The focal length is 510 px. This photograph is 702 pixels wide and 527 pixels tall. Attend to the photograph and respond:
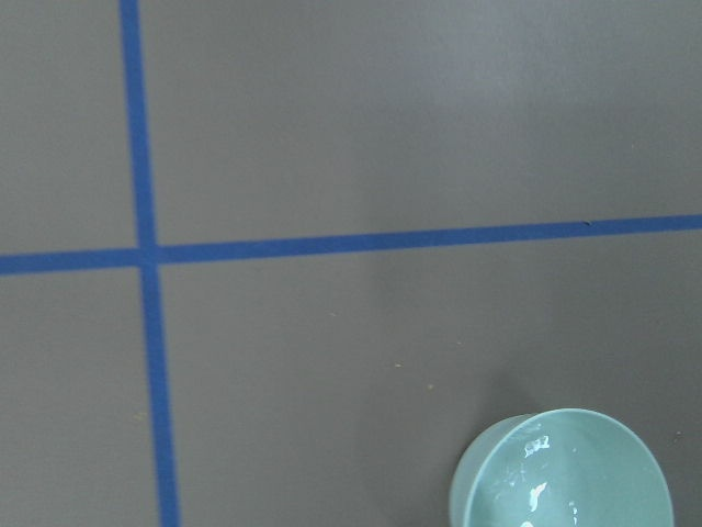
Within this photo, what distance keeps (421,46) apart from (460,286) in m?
0.152

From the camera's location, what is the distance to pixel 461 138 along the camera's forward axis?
0.320m

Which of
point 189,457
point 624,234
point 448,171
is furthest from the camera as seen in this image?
point 624,234

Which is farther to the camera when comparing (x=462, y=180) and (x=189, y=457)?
(x=462, y=180)

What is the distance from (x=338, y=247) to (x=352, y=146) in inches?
2.42

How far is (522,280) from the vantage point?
31.9 centimetres

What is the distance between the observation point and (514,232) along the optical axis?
0.321m

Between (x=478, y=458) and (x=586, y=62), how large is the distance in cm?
26.9

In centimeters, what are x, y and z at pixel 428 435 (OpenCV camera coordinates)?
(4.5, 9.9, 29.6)

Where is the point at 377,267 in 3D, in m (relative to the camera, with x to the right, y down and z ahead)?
(0.016, 0.001, 0.299)

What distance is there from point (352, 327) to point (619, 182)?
0.682 ft

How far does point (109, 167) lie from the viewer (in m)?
0.272

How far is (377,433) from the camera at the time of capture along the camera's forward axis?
29.0 centimetres

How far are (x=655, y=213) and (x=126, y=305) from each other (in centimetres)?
34.0

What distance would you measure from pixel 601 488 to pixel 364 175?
0.237 m

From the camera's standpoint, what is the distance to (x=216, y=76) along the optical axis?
290 mm

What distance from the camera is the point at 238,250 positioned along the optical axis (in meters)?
0.283

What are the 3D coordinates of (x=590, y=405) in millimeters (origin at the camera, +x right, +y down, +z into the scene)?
(151, 88, 321)

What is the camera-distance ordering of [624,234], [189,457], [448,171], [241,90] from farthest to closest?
[624,234] > [448,171] > [241,90] > [189,457]

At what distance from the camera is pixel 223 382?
0.274 metres

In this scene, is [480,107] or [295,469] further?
[480,107]

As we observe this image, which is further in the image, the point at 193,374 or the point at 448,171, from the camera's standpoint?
the point at 448,171

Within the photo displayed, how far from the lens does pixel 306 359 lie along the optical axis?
0.285 meters
